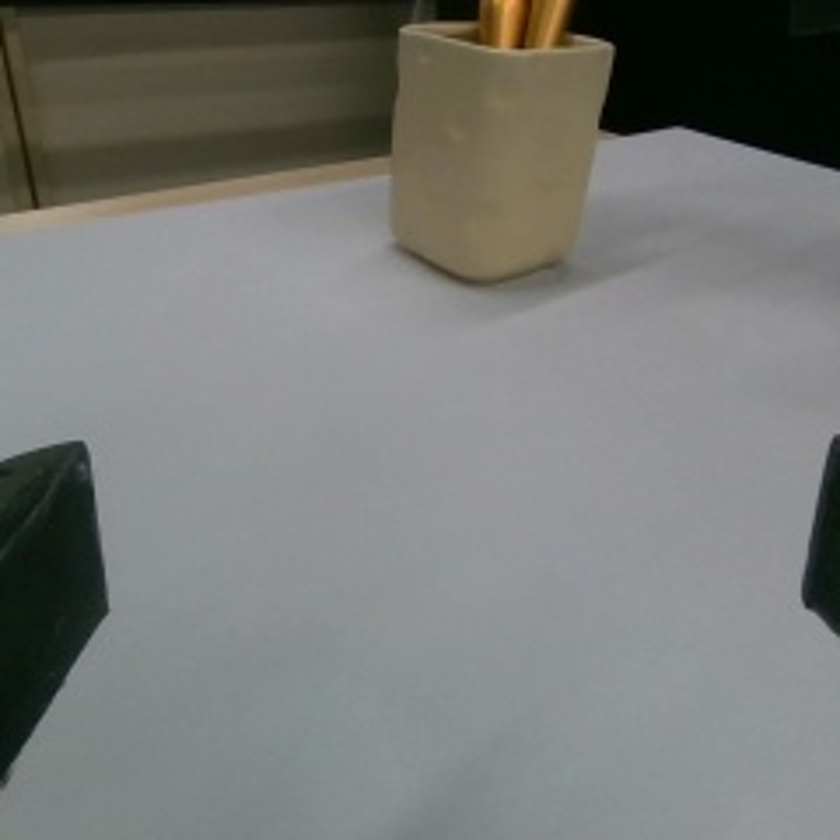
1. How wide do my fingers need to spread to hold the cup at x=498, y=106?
Approximately 10 centimetres.
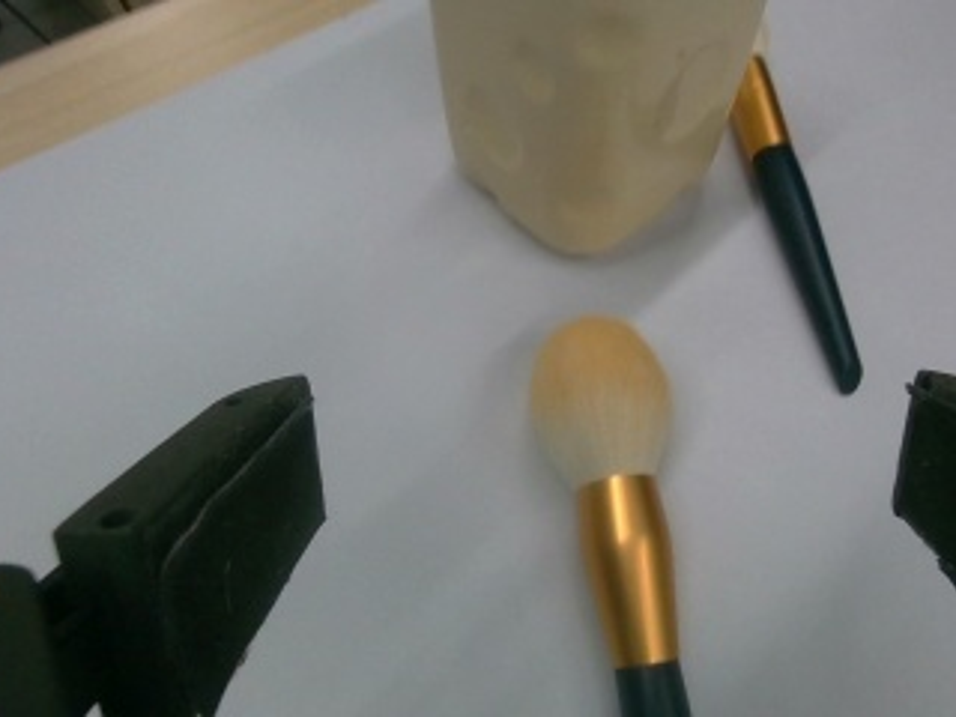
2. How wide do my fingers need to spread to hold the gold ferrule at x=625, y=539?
Approximately 2 centimetres.
